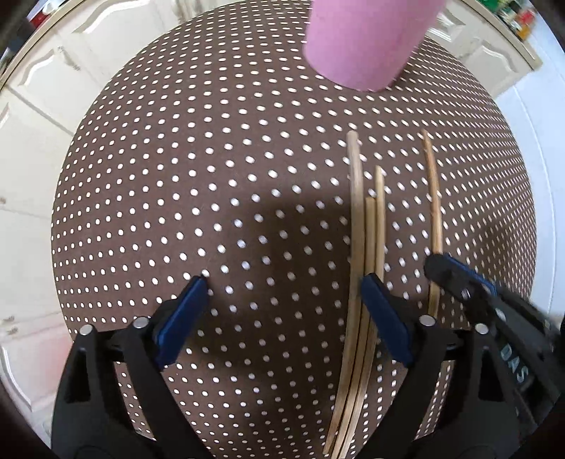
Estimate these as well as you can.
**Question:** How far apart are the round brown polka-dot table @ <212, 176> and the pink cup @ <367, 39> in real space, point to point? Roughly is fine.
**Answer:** That's roughly 5 in.

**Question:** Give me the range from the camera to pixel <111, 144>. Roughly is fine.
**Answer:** It's 5 in away.

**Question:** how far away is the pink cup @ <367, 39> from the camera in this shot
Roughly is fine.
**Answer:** 3 in from the camera.

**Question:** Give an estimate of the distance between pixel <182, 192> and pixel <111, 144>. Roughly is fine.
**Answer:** The distance is about 3 in.

